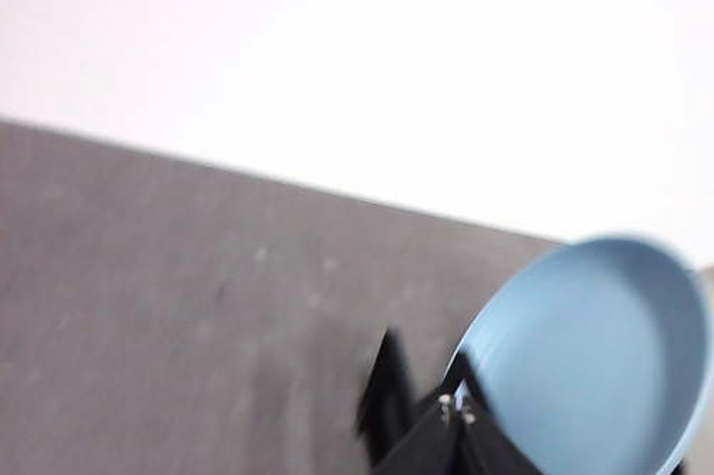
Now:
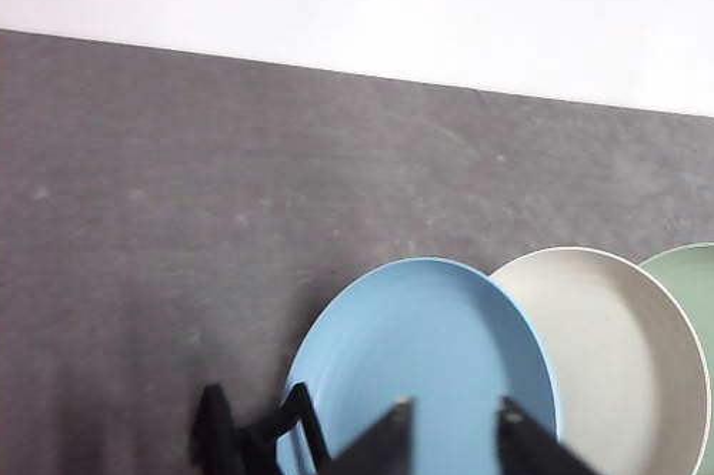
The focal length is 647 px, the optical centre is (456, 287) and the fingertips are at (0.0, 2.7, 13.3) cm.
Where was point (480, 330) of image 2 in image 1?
[641, 308]
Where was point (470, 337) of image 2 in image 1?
[631, 315]
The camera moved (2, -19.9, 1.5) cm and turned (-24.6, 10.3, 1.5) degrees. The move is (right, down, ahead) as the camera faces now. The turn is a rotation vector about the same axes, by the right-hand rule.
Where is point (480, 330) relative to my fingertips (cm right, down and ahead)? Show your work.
Match in image 1: (641, 308)
Lens distortion: small
Without the rotation = (641, 308) rotated by (24.6, -10.3, -1.5) degrees = (525, 16)
Disparity in y = 16 - 330 = -314 px
Pixels from centre = 16 - 287 = -271 px
Depth = (focal length · move down - pixels from centre · move ahead) / disparity = (647 · (-19.9) - (-271) · 1.5) / (-314) = (-12875.3 - (-406.5)) / (-314) = -12468.8 / (-314) = 39.7 cm
Right of the camera = (x - centre x) · depth / focal length = (480 - 456) · 39.7 / 647 = 1.5 cm
Down from the camera = (y - centre y) · depth / focal length = (330 - 287) · 39.7 / 647 = 2.6 cm
From the fingertips = (right, down, depth) - fingertips = (1.5, 2.6, 39.7) - (0.0, 2.7, 13.3) = (1.5, -0.1, 26.4) cm
Between the fingers? no
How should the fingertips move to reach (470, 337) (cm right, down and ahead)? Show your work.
Match in image 1: (631, 315)
Lens distortion: small
Without the rotation = (631, 315) rotated by (24.6, -10.3, -1.5) degrees = (515, 24)
Disparity in y = 24 - 337 = -313 px
Pixels from centre = 24 - 287 = -263 px
Depth = (focal length · move down - pixels from centre · move ahead) / disparity = (647 · (-19.9) - (-263) · 1.5) / (-313) = (-12875.3 - (-394.5)) / (-313) = -12480.8 / (-313) = 39.9 cm
Right of the camera = (x - centre x) · depth / focal length = (470 - 456) · 39.9 / 647 = 0.9 cm
Down from the camera = (y - centre y) · depth / focal length = (337 - 287) · 39.9 / 647 = 3.1 cm
From the fingertips = (right, down, depth) - fingertips = (0.9, 3.1, 39.9) - (0.0, 2.7, 13.3) = (0.9, 0.4, 26.6) cm
Between the fingers? no
